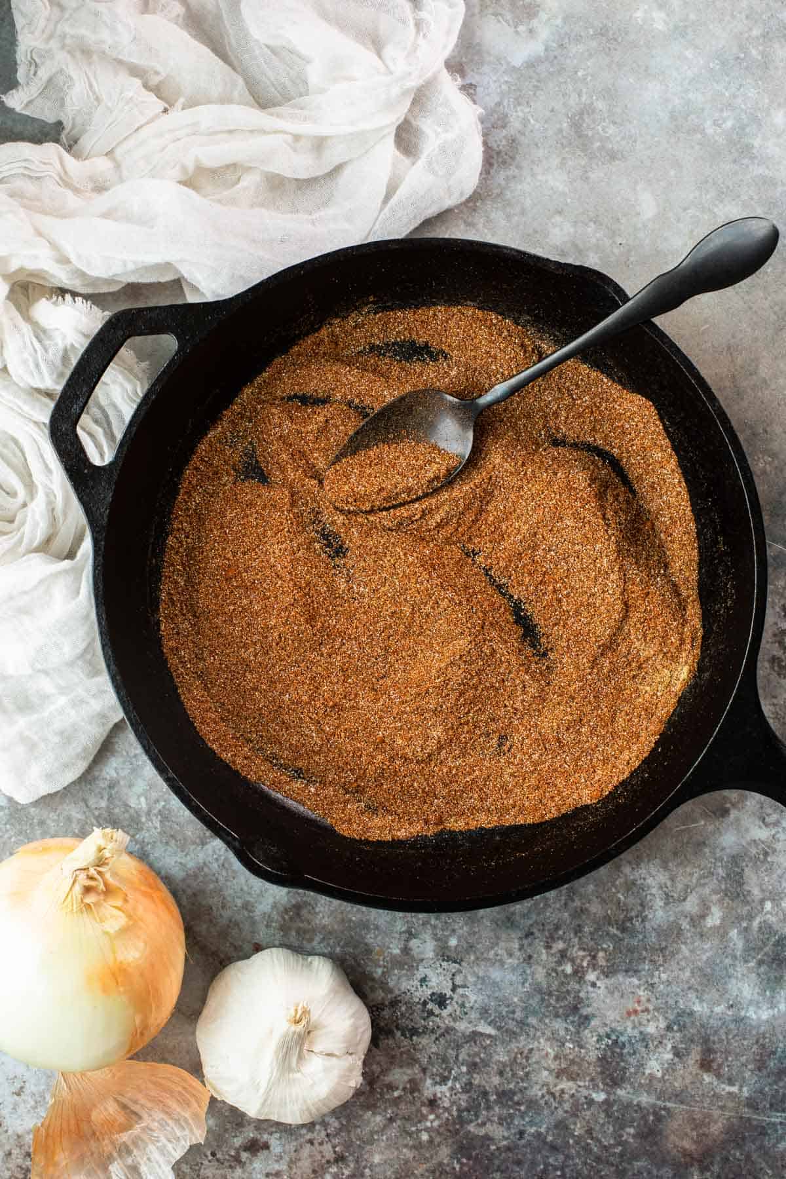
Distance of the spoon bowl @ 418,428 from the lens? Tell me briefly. Somewhere near 0.583 m.
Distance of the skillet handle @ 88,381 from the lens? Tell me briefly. Somewhere near 0.550 m.
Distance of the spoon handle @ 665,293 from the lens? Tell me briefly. Somewhere near 0.522 m.
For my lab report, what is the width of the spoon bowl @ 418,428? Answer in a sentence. It's about 0.045 m across.
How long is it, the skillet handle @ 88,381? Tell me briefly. About 0.080 m, I think.
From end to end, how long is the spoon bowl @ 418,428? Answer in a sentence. I make the spoon bowl @ 418,428 about 0.068 m.
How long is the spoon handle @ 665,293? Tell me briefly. Roughly 0.137 m.
